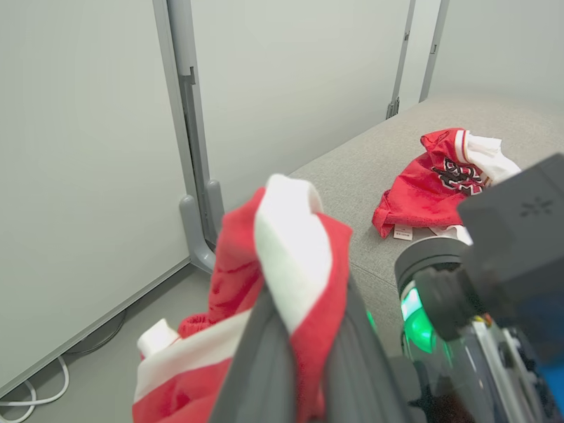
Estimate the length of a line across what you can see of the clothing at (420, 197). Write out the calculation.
True size ≈ 20.7 cm
Opposite edges: (380, 233), (488, 138)
Size in pixels = sqrt((488 - 380)^2 + (233 - 138)^2) = 144 px
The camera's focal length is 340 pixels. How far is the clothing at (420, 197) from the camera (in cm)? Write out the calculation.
Depth = focal length * true size / size in pixels = 340 * 20.7 / 144 = 48.9 cm
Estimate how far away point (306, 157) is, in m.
1.108
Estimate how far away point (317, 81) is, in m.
0.991
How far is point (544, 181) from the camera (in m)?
0.067
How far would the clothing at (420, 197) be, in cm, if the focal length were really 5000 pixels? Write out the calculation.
Depth = focal length * true size / size in pixels = 5000 * 20.7 / 144 = 718.8 cm
